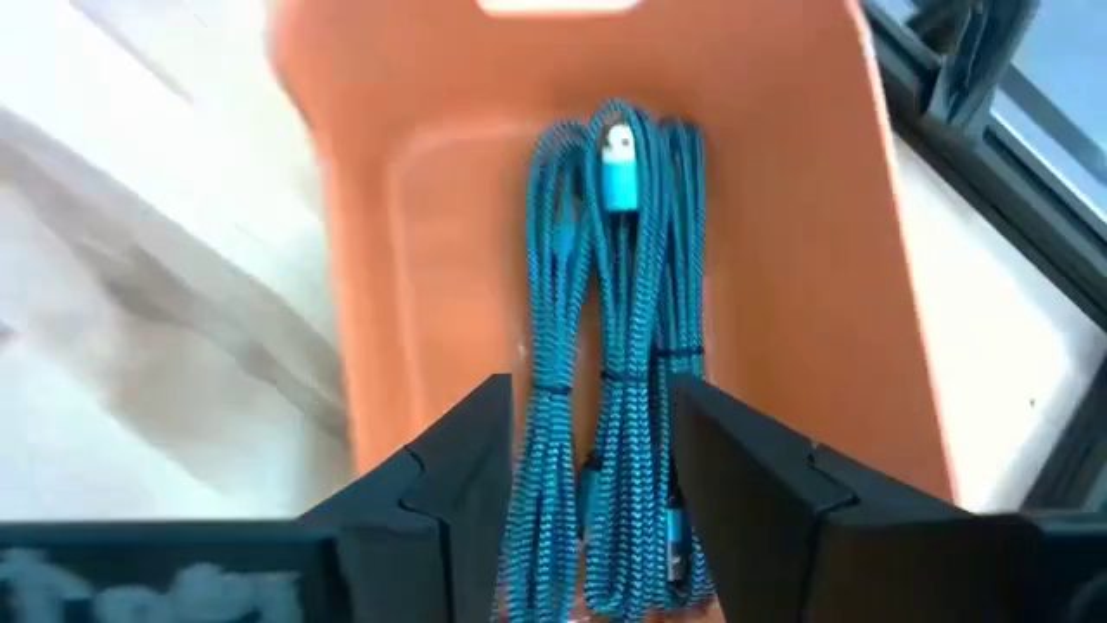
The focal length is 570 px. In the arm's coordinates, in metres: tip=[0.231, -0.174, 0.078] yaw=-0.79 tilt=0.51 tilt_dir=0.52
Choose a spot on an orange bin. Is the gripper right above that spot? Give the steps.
Orange bin: pixel (433, 83)
Where the gripper would land: (550, 396)
Offset right in the picture ≈ -0.039 m
Offset up in the picture ≈ 0.098 m
Picture right, in the arm's axes = (cos(yaw), sin(yaw)) = (cos(-0.79), sin(-0.79)) = (0.704, -0.710)
Picture up, in the arm's axes = (-sin(yaw), cos(yaw)) = (0.710, 0.704)
Move = offset right × picture right + offset up × picture up = -0.039 × (0.704, -0.710) + 0.098 × (0.710, 0.704) = (0.042, 0.097) m
Target = tip + move = (0.231, -0.174) + (0.042, 0.097) = (0.273, -0.077) m
Length of the move = √(0.042² + 0.097²) = 0.106 m
Lined up (within 0.02 m)? 0.106 ≥ 0.02, so no
